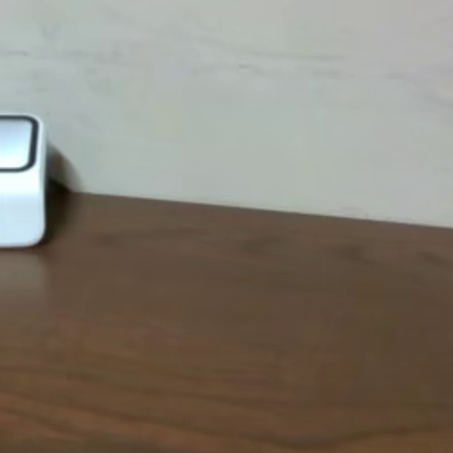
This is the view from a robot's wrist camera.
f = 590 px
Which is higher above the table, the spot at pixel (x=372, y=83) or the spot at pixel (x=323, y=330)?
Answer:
spot at pixel (x=372, y=83)
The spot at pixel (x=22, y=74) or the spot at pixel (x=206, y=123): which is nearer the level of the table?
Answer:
spot at pixel (x=206, y=123)
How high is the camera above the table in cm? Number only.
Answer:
24.3
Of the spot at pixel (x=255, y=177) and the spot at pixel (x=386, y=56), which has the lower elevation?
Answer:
spot at pixel (x=255, y=177)
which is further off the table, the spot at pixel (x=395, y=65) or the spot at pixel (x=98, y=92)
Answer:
spot at pixel (x=395, y=65)
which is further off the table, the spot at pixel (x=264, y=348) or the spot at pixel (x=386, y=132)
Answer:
spot at pixel (x=386, y=132)
